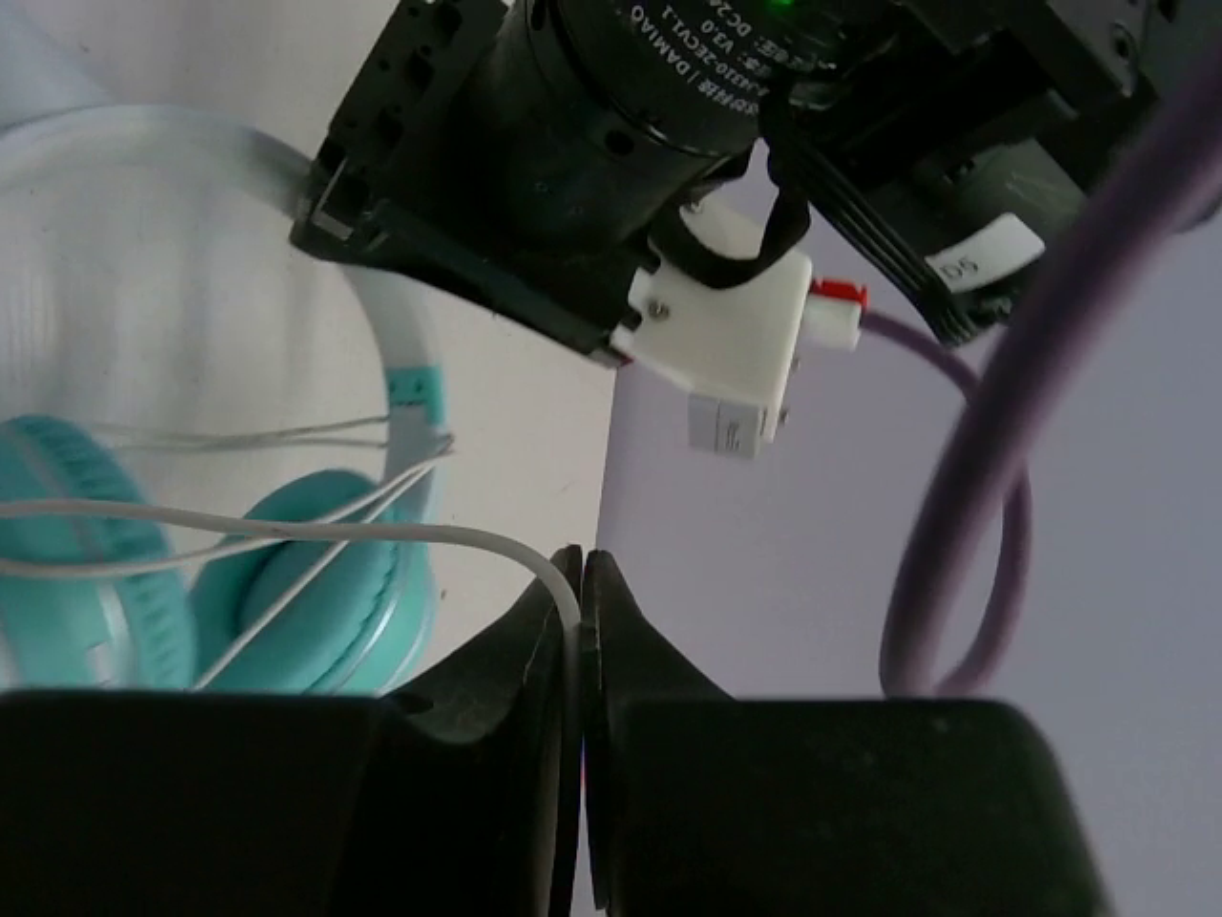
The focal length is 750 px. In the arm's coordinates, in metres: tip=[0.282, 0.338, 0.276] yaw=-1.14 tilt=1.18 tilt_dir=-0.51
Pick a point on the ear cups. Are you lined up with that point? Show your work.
Ear cups: at (308, 595)
Going straight down, the gripper lands: left of the picture
Gap right in the picture ≈ 0.017 m
Gap up in the picture ≈ -0.042 m
Picture right, in the arm's axes = (cos(yaw), sin(yaw)) = (cos(-1.14), sin(-1.14)) = (0.418, -0.909)
Picture up, in the arm's axes = (-sin(yaw), cos(yaw)) = (0.909, 0.418)
Move = gap right × picture right + gap up × picture up = 0.017 × (0.418, -0.909) + (-0.042) × (0.909, 0.418) = (-0.031, -0.033) m
Target = tip + move = (0.282, 0.338) + (-0.031, -0.033) = (0.251, 0.305) m
Length of the move = √((-0.031)² + (-0.033)²) = 0.045 m
Lined up (within 0.02 m)? 0.045 ≥ 0.02, so no
